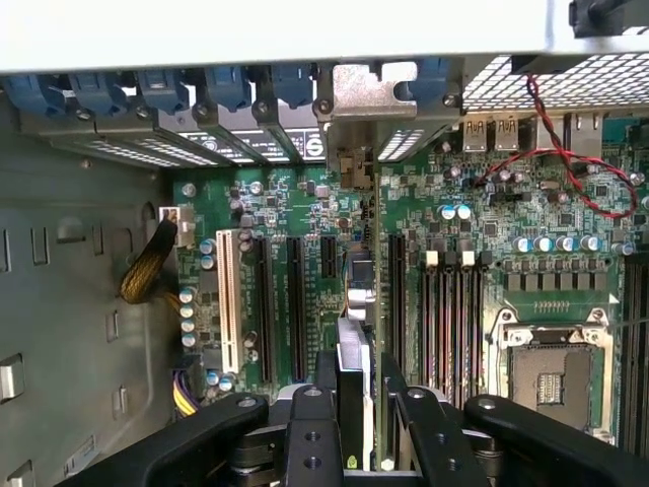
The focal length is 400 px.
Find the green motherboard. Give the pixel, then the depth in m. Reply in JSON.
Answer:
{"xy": [303, 202], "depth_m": 0.244}

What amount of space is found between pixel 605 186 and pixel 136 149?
0.26 meters

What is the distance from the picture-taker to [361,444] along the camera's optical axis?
0.13m

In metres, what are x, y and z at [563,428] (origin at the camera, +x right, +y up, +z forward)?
(0.055, -0.041, 0.091)

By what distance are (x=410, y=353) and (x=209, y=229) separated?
0.15 metres

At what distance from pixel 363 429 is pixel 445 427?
43mm

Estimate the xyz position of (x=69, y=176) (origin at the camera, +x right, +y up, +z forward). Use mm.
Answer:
(-105, 30, 163)

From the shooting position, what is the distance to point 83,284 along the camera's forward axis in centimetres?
17.1

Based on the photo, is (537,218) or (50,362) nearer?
(50,362)

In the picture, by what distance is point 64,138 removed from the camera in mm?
141

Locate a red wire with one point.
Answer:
(573, 157)

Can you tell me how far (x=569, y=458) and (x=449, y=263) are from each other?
0.15 m

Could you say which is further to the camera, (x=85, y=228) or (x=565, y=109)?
(x=565, y=109)

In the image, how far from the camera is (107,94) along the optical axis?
0.398 feet

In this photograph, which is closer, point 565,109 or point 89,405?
point 89,405

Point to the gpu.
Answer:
(378, 294)

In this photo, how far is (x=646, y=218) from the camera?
237mm

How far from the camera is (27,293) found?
13.9 centimetres

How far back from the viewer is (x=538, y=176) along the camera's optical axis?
23.7 centimetres

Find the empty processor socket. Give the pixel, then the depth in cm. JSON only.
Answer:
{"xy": [553, 376], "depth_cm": 24.5}

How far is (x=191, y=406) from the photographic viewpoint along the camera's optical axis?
21.6 centimetres
